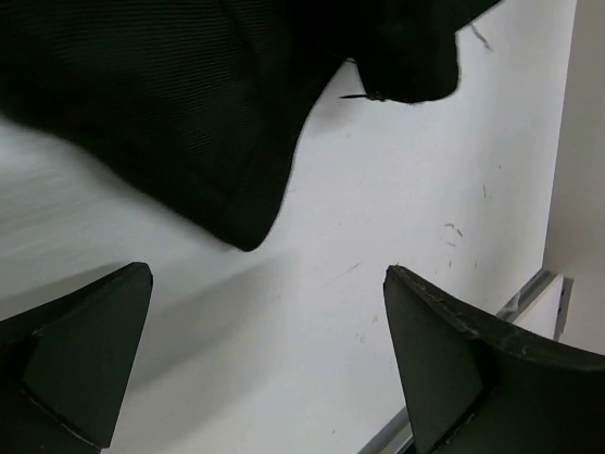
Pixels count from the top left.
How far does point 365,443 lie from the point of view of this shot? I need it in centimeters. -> 33.0 cm.
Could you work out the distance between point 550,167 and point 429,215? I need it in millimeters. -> 252 mm.
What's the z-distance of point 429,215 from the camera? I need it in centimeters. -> 31.7 cm.
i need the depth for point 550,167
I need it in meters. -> 0.482 m.
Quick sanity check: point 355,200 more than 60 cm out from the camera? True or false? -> False.
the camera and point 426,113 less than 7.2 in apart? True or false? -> False.
